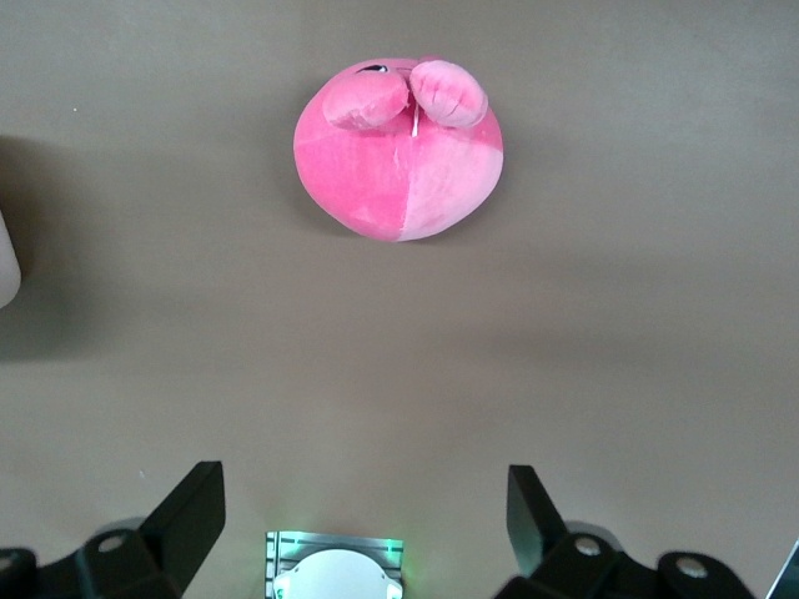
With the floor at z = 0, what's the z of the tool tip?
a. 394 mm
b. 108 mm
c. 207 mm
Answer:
a
